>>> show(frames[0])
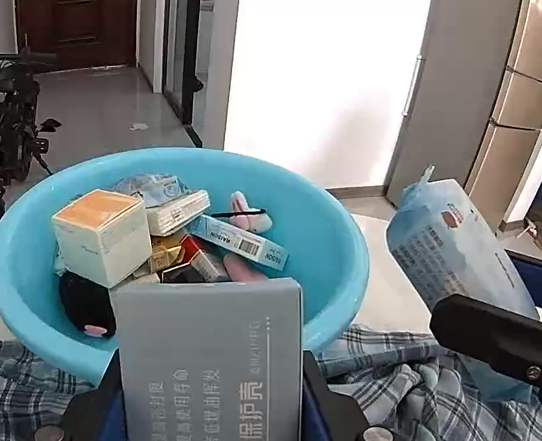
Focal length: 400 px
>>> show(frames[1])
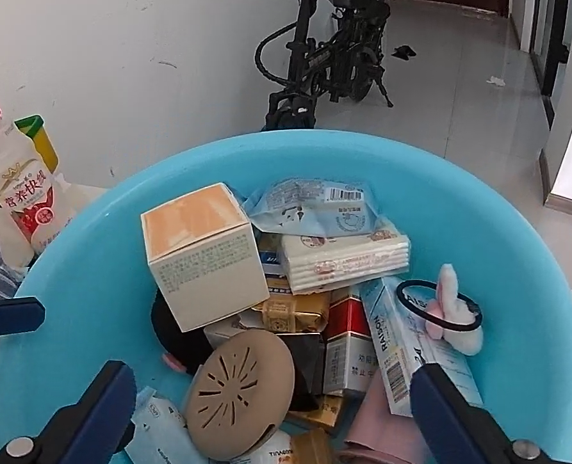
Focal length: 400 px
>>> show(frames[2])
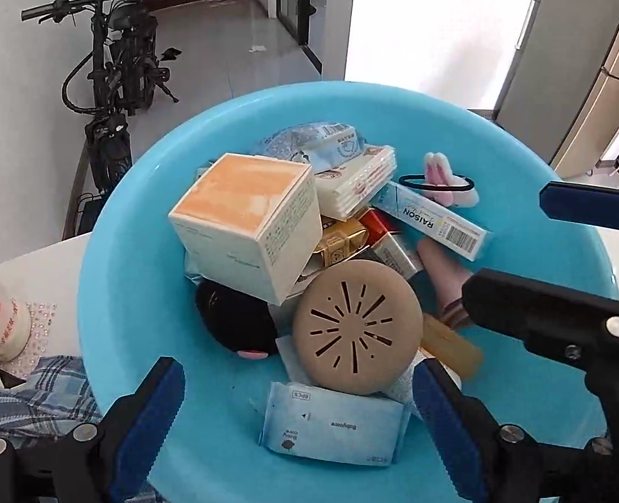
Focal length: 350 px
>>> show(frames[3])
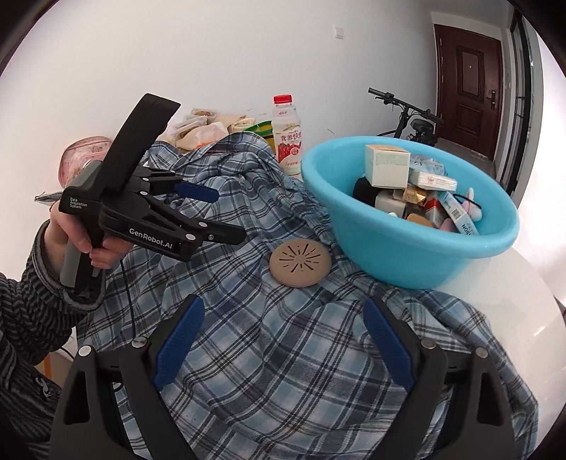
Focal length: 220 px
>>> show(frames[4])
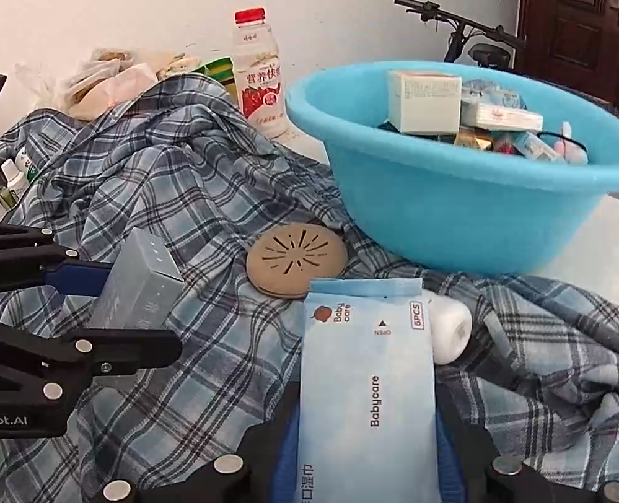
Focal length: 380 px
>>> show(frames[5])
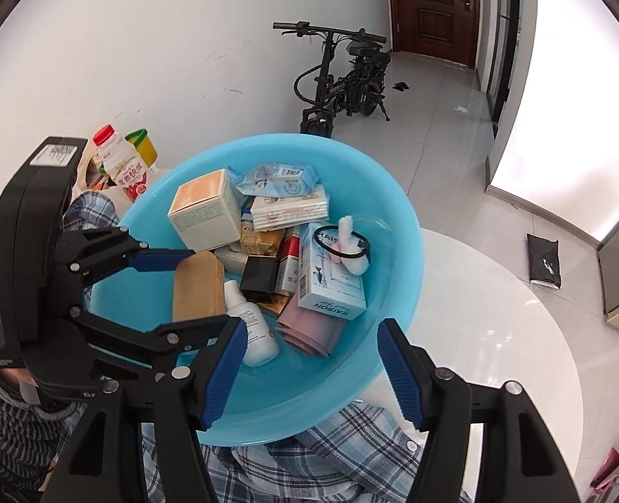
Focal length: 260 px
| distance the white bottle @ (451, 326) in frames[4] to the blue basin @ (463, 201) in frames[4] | 0.07 metres. |
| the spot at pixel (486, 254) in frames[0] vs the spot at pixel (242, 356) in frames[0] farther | The spot at pixel (486, 254) in frames[0]. |
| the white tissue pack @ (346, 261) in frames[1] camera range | 0.22 metres. |
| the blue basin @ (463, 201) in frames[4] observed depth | 0.21 metres. |
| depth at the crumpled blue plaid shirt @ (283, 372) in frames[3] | 0.19 metres. |
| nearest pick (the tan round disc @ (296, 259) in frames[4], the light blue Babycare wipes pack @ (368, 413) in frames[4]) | The light blue Babycare wipes pack. |
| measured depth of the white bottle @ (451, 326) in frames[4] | 0.19 metres. |
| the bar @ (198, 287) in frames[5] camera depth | 0.17 metres. |
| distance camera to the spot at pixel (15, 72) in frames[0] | 1.33 metres. |
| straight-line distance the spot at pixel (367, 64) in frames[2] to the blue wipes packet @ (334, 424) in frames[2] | 1.49 metres. |
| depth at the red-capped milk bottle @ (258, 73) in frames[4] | 0.47 metres. |
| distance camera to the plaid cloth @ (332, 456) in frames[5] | 0.16 metres. |
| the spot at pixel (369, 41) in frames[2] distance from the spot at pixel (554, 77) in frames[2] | 0.91 metres. |
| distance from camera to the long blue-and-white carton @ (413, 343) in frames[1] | 0.19 metres. |
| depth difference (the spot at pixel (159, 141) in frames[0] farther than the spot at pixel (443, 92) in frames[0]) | 0.70 metres. |
